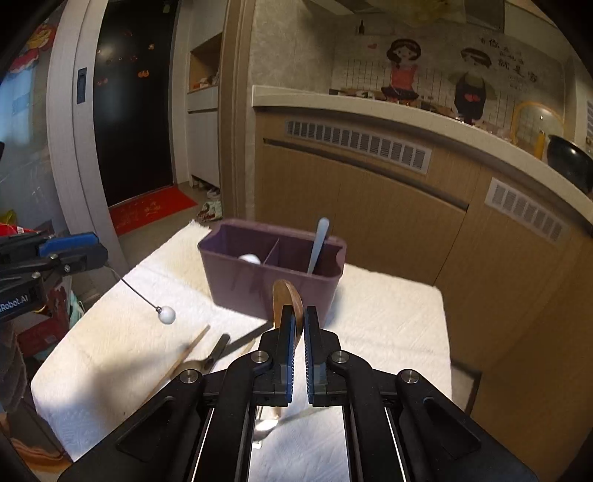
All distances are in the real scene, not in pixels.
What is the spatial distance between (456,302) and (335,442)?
66.7 centimetres

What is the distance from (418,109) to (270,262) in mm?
569

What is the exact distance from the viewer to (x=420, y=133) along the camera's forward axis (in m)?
0.520

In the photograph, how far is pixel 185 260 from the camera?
0.417 metres

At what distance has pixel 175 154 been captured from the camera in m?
1.907

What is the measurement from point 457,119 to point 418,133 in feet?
1.949

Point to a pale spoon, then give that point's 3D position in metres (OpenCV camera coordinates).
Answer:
(318, 244), at (0.030, -0.009, 0.313)

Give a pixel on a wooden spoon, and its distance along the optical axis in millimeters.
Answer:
[285,296], 141 millimeters

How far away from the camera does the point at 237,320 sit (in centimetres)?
32.0

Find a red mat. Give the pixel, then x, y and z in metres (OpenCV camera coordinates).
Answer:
[152, 211], at (-1.249, -0.342, 1.660)

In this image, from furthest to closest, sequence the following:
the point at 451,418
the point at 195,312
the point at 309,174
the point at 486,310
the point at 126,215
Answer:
1. the point at 126,215
2. the point at 309,174
3. the point at 486,310
4. the point at 195,312
5. the point at 451,418

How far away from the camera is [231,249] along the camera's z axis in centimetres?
35.2

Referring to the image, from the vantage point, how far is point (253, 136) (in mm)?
990

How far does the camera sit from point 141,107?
1.453 m

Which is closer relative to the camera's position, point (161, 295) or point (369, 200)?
point (161, 295)

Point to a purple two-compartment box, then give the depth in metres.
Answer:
(241, 286), 0.295 metres

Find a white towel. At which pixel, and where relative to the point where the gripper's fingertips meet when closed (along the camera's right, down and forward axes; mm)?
[389,315], offset (150, 69, 214)

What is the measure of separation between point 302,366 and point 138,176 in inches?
94.28

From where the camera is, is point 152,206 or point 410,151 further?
point 152,206

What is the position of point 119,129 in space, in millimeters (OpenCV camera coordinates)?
(-1665, -1140, 1417)

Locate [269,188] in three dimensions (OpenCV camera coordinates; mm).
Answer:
(-137, -306, 1080)

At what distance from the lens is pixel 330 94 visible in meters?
0.864

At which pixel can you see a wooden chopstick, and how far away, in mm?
[188, 351], 264 mm
